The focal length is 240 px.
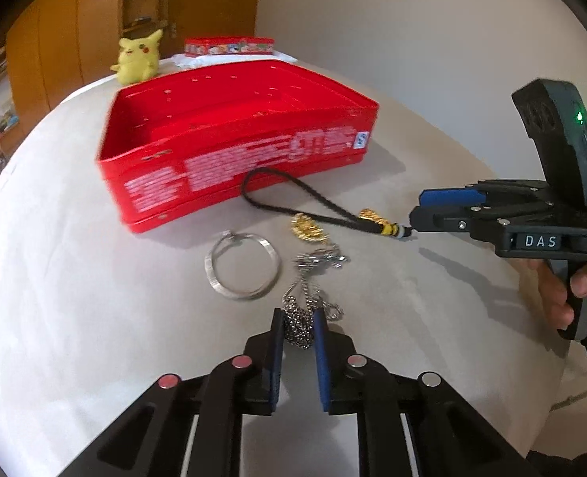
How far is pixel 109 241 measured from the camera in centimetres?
14.9

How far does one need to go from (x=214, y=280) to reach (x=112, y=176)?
0.096m

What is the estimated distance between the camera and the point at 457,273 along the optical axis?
0.547ft

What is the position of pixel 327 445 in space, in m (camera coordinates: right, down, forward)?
(0.016, 0.103, 0.087)

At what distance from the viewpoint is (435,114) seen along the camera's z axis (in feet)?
2.786

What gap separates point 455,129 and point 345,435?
1126 mm

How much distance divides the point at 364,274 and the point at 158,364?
0.139 metres

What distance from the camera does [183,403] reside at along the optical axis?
0.058 m

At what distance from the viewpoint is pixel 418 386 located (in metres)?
0.059

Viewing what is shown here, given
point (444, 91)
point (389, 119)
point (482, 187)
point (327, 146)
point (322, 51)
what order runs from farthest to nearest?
point (322, 51) → point (444, 91) → point (389, 119) → point (327, 146) → point (482, 187)

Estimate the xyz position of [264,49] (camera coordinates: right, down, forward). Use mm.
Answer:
(-97, -618, 608)

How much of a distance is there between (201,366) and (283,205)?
0.428 feet

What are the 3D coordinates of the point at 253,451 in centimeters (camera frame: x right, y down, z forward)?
(-2.0, 10.3, 8.2)

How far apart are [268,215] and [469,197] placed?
0.162 metres

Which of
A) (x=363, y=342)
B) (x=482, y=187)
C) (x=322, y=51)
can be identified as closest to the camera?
(x=363, y=342)

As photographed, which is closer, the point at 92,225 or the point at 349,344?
the point at 349,344

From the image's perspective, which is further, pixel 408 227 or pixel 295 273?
pixel 408 227

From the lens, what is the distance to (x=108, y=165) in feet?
0.365

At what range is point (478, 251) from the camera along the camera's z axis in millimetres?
187

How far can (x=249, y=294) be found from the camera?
13.7 centimetres

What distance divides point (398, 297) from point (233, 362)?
118 millimetres

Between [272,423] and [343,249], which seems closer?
[272,423]

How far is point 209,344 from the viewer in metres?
0.117
